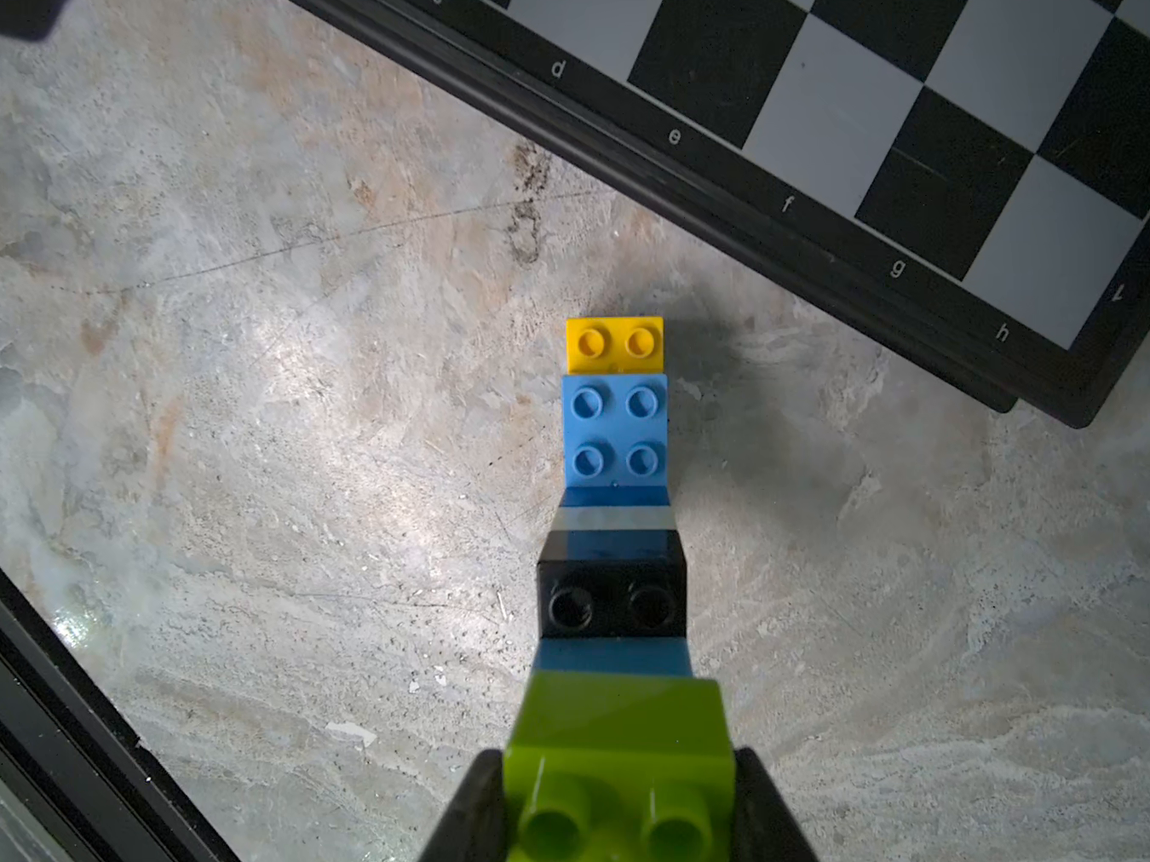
### Could a parallel gripper set to 1 centimetre close around the blue brick at x=618, y=416? Return JSON.
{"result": false}

### The lime-green brick at x=618, y=767 is how far from the blue brick at x=618, y=416? I need it in cm. No need to be exact. Return JSON.
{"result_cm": 9}

### Compare the depth of the lime-green brick at x=618, y=767 and the yellow brick at x=606, y=345. Which is farther? Return JSON.
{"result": "yellow brick"}

